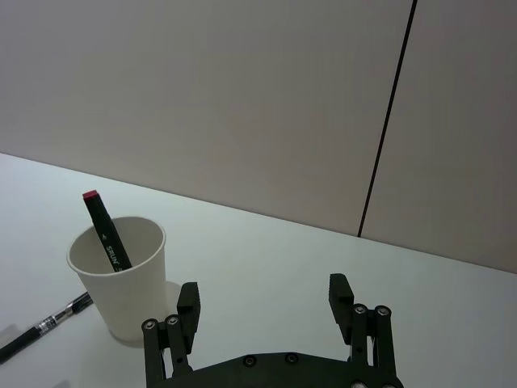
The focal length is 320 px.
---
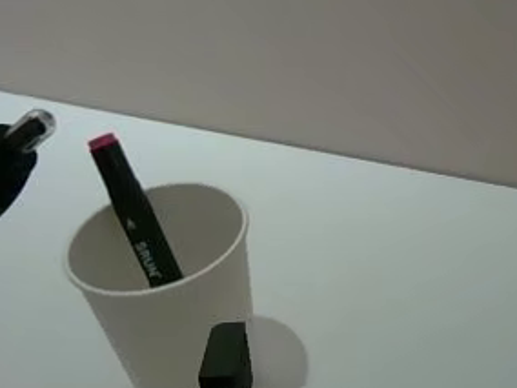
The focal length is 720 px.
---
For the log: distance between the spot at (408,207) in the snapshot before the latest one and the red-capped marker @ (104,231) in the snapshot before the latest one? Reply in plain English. Approximately 15.1 inches.
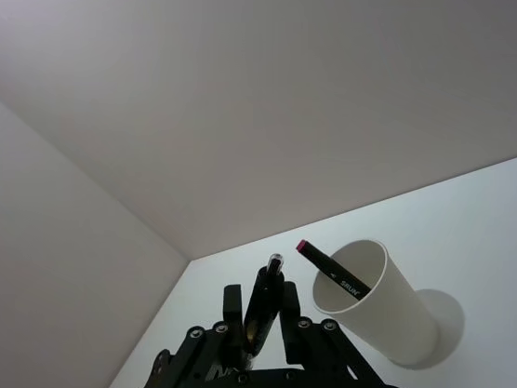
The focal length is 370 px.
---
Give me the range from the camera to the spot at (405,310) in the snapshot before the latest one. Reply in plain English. Estimated at 17.9 inches.
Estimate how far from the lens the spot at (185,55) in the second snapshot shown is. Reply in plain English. Around 25.2 inches.
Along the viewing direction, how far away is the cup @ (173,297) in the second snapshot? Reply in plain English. Looks like 13.2 inches.
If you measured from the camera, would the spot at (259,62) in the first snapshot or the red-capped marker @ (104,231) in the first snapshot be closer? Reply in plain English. The red-capped marker @ (104,231) in the first snapshot is closer.
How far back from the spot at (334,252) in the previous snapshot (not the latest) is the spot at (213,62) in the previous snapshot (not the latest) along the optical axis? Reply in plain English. Close to 4.6 inches.
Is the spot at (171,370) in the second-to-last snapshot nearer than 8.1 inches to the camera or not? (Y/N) N
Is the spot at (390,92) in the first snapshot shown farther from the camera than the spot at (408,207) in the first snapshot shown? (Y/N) N
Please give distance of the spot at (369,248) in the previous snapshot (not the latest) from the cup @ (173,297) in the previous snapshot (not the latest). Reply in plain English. Around 8.1 inches.
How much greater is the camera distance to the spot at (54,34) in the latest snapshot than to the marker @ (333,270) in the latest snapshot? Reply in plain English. 9.7 inches farther.
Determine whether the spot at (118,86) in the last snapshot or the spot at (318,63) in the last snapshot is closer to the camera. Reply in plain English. That would be the spot at (318,63) in the last snapshot.
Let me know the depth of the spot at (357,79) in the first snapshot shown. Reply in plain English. About 15.0 inches from the camera.
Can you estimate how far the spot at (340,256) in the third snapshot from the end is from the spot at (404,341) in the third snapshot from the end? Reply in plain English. Approximately 5.4 inches.
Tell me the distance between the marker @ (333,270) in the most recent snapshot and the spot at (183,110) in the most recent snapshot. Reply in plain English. About 15.9 inches apart.
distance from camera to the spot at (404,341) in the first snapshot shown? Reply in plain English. 14.0 inches from the camera.
